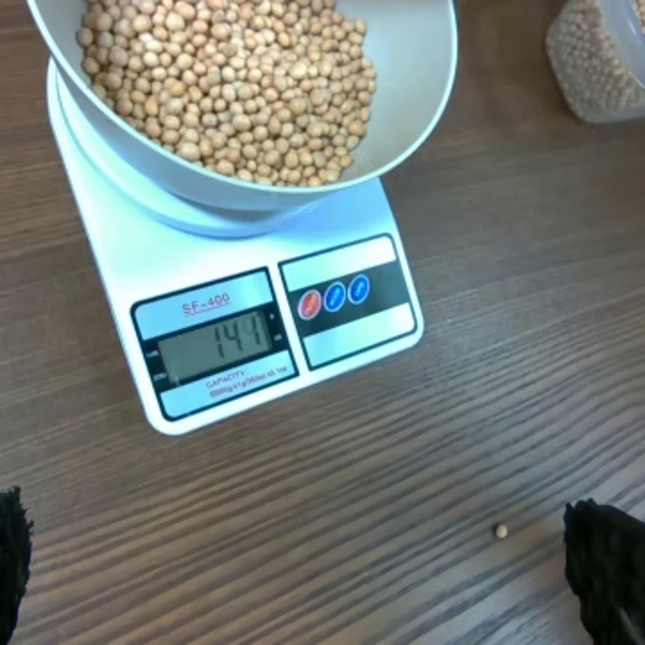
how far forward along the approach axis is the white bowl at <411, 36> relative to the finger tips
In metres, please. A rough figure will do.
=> 0.22
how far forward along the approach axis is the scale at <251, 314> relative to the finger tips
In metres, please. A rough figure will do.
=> 0.18
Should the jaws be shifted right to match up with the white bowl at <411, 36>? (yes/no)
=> Yes.
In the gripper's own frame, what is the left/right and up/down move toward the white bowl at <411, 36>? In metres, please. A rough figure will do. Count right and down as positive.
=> (0.04, -0.07)
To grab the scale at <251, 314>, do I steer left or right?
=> left
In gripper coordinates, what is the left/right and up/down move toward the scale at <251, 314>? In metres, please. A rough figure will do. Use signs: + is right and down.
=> (-0.03, 0.05)
